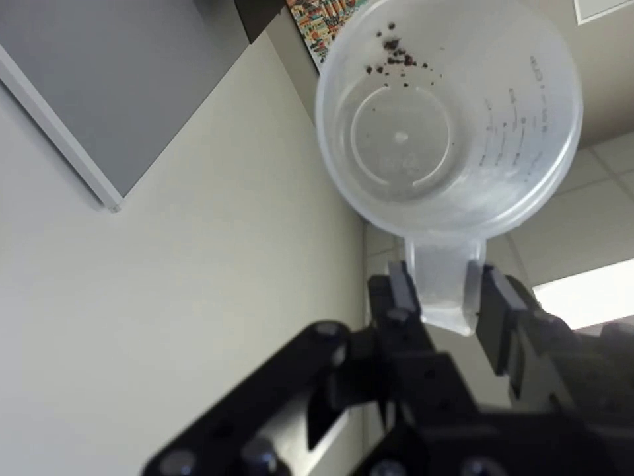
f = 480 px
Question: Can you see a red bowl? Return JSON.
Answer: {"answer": false}

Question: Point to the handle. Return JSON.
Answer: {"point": [446, 268]}

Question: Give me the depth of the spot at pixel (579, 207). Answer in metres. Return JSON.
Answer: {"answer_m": 3.080}

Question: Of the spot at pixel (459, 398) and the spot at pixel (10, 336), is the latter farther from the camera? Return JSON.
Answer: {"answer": true}

